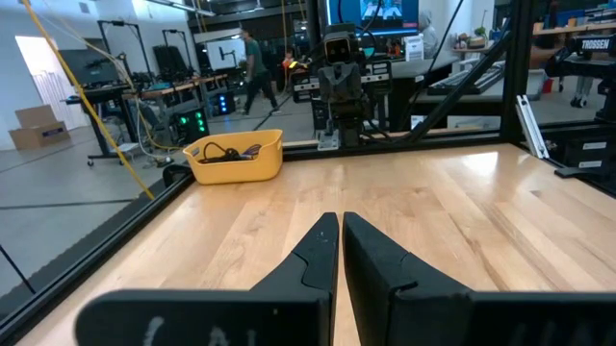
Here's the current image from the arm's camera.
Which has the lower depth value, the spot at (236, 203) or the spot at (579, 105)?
the spot at (236, 203)
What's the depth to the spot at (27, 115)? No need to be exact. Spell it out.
four hundred ninety-nine centimetres
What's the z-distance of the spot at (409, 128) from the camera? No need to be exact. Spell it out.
one hundred six centimetres
